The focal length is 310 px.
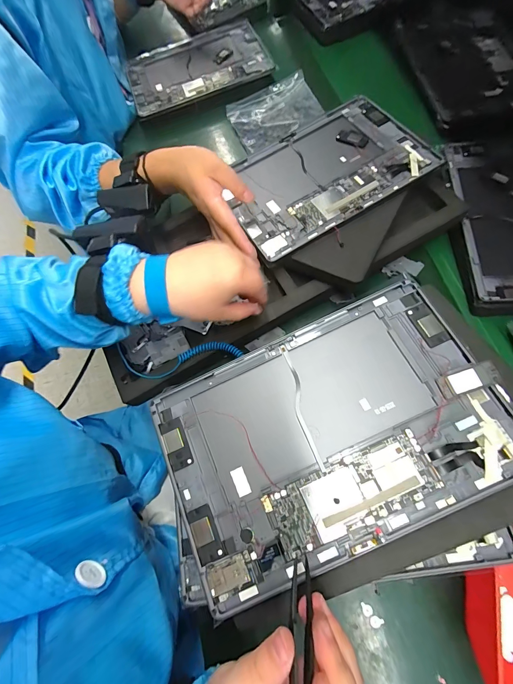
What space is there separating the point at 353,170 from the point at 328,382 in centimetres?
29.5

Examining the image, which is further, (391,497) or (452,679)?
(452,679)

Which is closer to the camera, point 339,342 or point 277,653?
point 277,653

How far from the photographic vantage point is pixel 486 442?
22.6cm

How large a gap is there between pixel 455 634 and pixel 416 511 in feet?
0.562

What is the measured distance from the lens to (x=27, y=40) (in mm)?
379

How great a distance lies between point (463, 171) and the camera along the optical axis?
0.440 metres

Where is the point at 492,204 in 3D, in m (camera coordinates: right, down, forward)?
(0.313, -0.182, 0.419)

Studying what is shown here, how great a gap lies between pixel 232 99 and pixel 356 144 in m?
0.275

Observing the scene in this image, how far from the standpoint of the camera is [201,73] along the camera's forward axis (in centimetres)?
56.9

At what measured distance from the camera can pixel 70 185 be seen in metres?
0.389

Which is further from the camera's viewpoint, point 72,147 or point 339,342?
point 72,147

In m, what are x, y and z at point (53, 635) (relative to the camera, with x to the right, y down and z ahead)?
(-0.107, 0.155, 0.163)

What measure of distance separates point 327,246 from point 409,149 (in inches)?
6.90

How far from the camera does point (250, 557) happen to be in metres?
0.224

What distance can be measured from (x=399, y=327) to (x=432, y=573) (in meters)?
0.186

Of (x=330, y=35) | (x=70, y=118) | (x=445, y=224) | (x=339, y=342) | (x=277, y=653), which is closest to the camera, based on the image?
(x=277, y=653)

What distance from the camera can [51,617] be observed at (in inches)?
6.57

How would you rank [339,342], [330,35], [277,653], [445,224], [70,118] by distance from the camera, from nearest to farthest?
1. [277,653]
2. [339,342]
3. [445,224]
4. [70,118]
5. [330,35]

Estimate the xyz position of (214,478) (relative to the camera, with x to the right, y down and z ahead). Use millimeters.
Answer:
(-34, 110, 250)

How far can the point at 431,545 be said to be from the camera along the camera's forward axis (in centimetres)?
21.4

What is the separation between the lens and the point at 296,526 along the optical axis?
228 millimetres

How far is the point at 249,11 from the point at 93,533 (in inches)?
35.39
